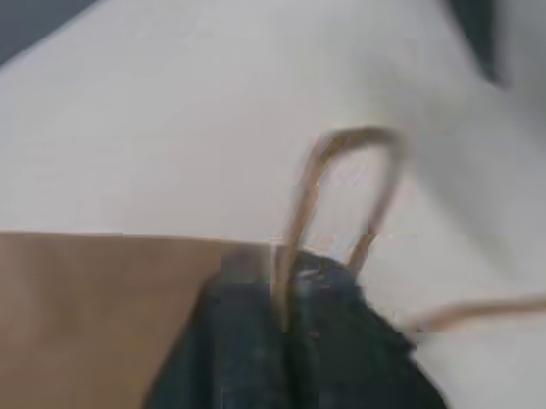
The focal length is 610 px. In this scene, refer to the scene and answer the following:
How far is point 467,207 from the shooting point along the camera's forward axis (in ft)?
0.64

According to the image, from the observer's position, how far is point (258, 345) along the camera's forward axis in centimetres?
6.7

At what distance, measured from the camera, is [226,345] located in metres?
0.07

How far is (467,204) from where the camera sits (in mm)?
197

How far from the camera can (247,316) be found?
71mm

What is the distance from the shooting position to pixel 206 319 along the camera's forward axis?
0.236ft

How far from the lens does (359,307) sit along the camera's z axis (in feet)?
0.24
